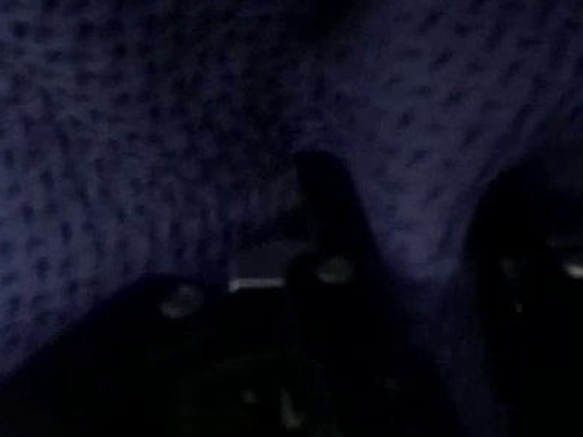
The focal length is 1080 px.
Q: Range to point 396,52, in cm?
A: Estimated at 13.6 centimetres.
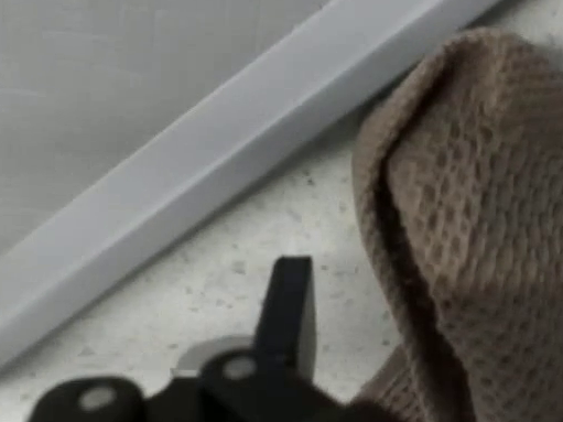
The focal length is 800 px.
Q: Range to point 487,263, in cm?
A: Estimated at 17.5 centimetres.
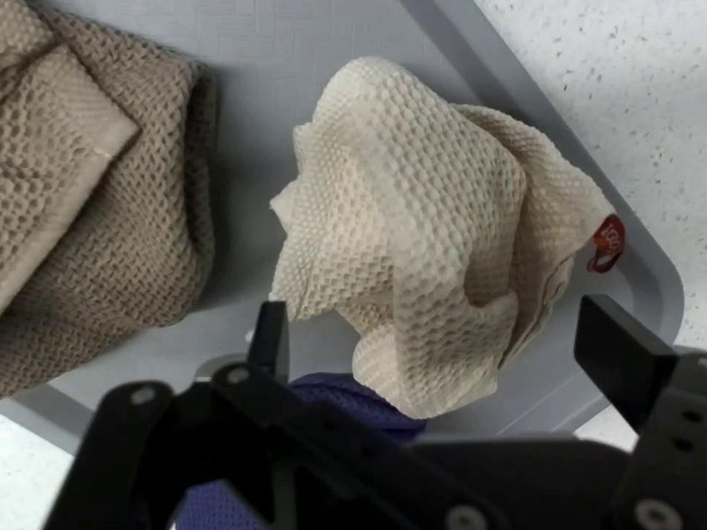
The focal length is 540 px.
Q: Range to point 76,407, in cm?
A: Estimated at 29.4 centimetres.
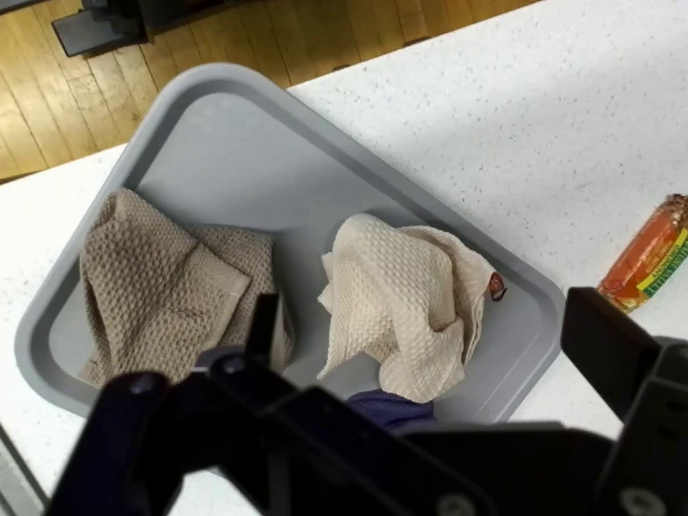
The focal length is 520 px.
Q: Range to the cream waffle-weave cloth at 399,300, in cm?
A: Estimated at 36.5 centimetres.
